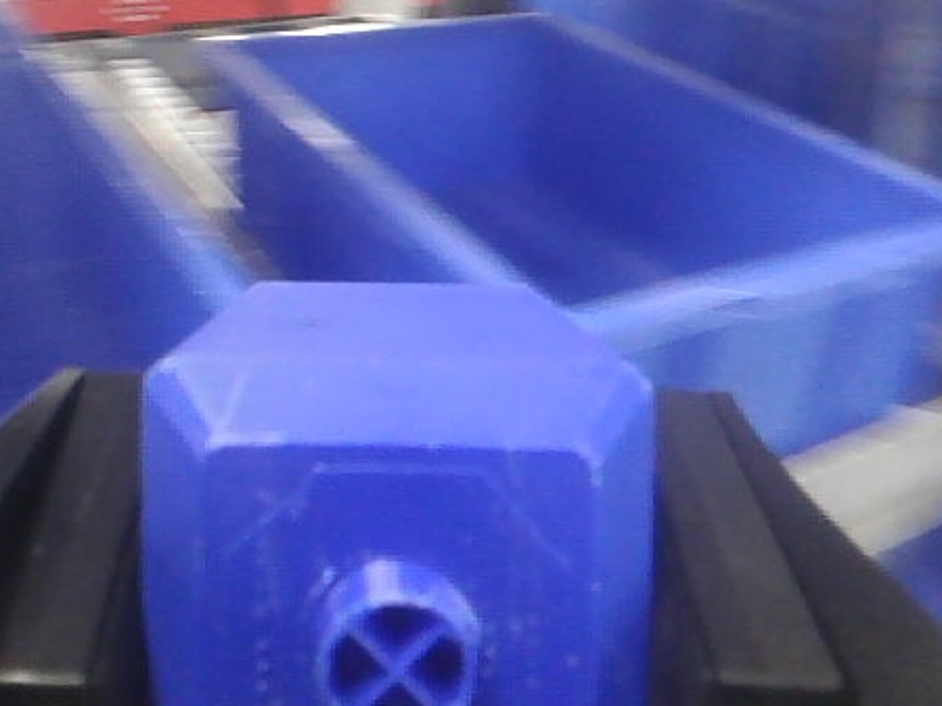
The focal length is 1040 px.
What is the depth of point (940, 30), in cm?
77.5
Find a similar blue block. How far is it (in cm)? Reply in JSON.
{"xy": [398, 474], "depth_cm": 7.9}
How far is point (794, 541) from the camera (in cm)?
8.6
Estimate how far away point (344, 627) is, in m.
0.078
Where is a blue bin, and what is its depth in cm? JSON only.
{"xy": [673, 237], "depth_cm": 84.0}
